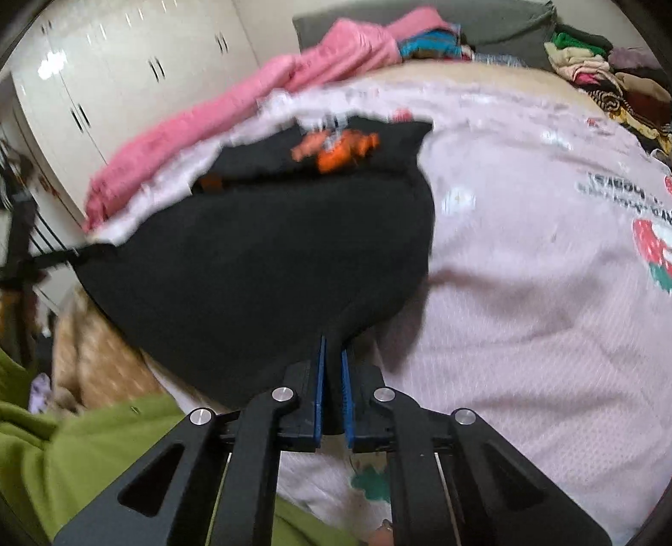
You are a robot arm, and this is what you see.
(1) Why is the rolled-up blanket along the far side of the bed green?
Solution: It's pink, not green.
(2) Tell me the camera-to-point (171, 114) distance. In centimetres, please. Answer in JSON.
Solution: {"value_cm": 167.5}
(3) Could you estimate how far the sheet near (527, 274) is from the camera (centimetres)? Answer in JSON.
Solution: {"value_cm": 14.5}
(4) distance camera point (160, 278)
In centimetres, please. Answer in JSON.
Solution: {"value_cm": 23.9}
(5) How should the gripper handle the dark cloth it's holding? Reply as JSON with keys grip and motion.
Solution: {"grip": "firm pinch on the fabric edge", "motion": "lift slowly and avoid snagging the bedding"}
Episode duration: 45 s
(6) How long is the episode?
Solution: 45 s
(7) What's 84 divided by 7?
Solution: 84 divided by 7 is 12.
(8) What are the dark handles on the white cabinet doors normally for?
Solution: They're for pulling the cabinet doors open and shut.
